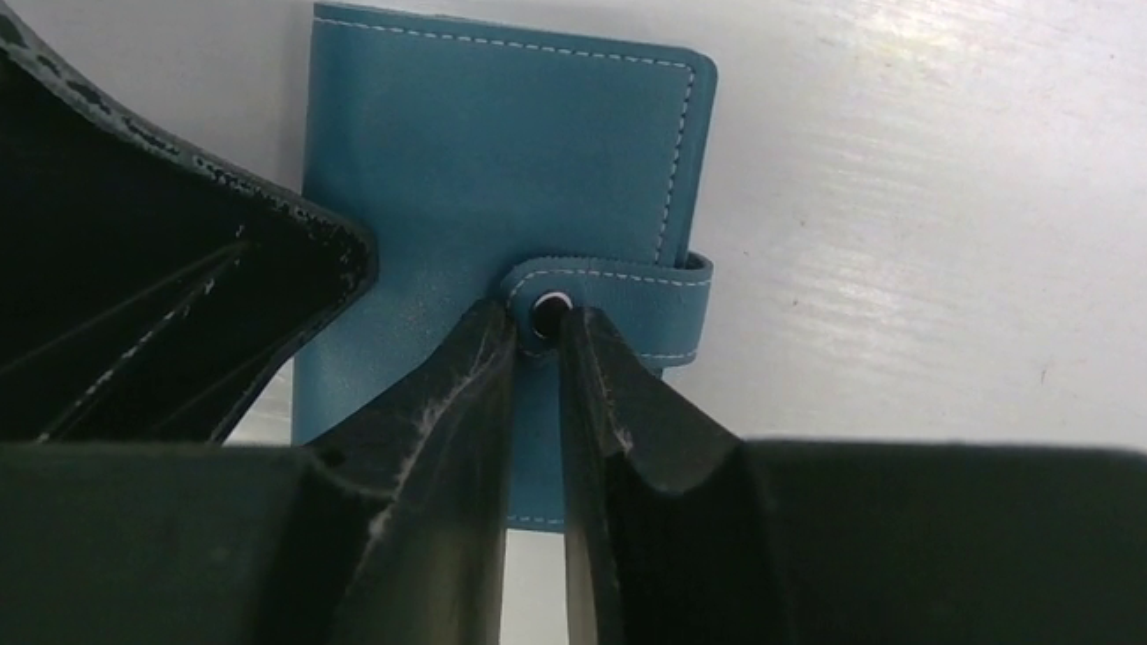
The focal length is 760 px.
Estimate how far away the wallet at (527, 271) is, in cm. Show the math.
True size ≈ 6.7 cm
Edge pixels: (379, 263), (711, 282)
Size in the image = √((711 - 379)² + (282 - 263)²) = 333 px
Distance from the camera = focal length × true size / size in the image = 760 × 6.7 / 333 = 15.3 cm
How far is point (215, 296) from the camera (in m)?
0.115
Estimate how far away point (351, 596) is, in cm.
4.6
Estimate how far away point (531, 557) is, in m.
0.188
